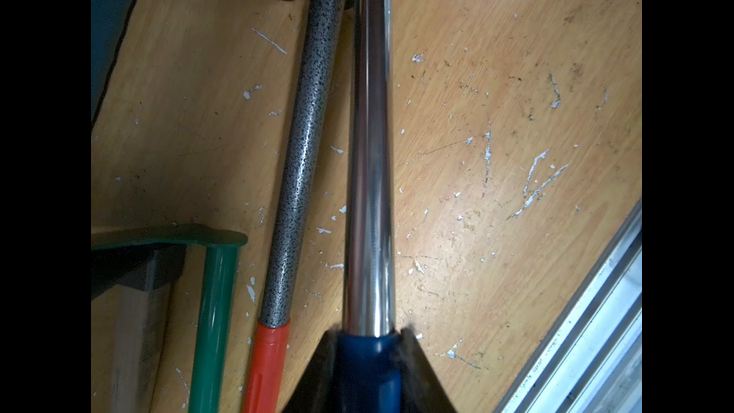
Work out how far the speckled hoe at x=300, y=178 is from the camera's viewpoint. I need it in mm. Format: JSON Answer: {"answer_mm": 159}
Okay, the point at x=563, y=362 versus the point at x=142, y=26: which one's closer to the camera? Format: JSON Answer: {"answer": "point at x=142, y=26"}
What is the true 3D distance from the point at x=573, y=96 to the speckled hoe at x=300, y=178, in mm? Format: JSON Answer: {"answer_mm": 214}
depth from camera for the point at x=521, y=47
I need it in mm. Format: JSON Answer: {"answer_mm": 177}
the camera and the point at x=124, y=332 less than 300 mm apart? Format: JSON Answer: {"answer": true}
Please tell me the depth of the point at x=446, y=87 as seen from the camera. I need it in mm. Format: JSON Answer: {"answer_mm": 179}
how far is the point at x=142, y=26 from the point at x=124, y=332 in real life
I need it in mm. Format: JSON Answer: {"answer_mm": 217}
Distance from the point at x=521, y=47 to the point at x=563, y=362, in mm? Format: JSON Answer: {"answer_mm": 245}
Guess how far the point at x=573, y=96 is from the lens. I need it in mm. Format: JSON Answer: {"answer_mm": 182}
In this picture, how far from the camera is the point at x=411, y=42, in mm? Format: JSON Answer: {"answer_mm": 175}
